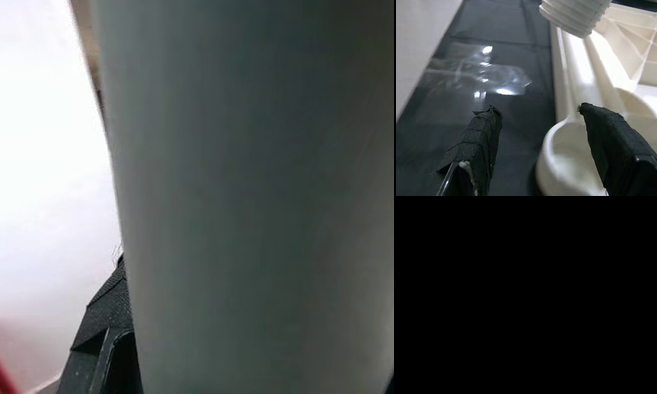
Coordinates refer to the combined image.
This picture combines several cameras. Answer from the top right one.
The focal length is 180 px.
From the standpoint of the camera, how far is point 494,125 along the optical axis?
8.8 centimetres

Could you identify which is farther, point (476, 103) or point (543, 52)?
point (543, 52)

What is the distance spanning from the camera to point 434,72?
7.80 inches

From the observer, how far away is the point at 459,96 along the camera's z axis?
7.01 inches

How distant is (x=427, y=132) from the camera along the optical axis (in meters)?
0.145

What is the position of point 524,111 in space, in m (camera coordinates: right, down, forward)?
(-0.002, 0.014, 0.177)

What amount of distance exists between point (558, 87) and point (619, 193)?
143 millimetres

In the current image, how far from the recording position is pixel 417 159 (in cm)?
12.9

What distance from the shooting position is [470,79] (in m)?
0.198

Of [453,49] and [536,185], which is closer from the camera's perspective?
[536,185]

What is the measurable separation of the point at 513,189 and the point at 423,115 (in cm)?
9.9

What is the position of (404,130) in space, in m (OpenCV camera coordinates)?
(-0.098, 0.026, 0.145)

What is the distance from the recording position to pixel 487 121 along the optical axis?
8.2 centimetres

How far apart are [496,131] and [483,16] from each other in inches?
11.83

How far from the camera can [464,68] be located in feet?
0.688

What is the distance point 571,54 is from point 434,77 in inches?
6.03

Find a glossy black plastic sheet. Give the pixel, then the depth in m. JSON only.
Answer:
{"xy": [476, 72], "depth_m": 0.208}
